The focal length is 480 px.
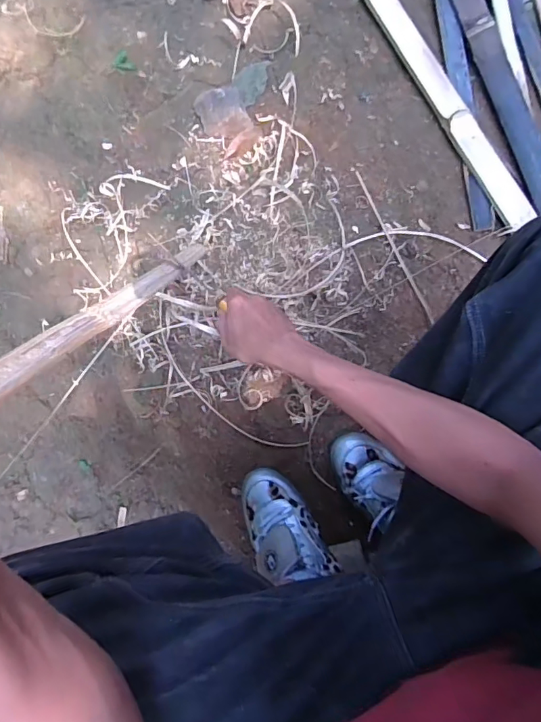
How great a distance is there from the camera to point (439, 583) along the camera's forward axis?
1.492 feet

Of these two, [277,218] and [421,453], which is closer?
[421,453]

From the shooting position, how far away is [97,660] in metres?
0.286

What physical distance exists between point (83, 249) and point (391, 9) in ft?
2.103

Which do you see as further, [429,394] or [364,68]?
[364,68]

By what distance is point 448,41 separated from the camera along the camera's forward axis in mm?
774

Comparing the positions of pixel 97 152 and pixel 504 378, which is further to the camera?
pixel 97 152

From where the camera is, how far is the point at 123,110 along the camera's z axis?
30.81 inches

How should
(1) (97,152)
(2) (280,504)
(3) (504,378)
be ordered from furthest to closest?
(1) (97,152) → (2) (280,504) → (3) (504,378)

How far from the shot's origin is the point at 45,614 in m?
0.253

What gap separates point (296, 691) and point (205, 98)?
2.574 ft

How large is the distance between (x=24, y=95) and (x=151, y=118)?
0.220 meters

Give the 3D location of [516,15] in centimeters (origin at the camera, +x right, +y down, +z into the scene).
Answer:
(40.8, -57.5, 77.5)

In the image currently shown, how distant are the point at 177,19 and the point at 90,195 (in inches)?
13.39

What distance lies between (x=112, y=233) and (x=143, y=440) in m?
0.337

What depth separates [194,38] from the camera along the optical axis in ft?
2.554

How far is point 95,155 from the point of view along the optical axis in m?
0.783

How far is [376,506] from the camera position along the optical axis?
2.217 feet

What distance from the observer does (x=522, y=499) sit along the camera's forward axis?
1.164ft

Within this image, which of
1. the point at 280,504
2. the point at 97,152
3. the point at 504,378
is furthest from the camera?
the point at 97,152

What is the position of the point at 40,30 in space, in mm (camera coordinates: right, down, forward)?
(-394, -564, 779)

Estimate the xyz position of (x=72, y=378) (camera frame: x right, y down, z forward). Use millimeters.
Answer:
(-322, 27, 776)

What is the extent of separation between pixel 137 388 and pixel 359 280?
1.297 feet
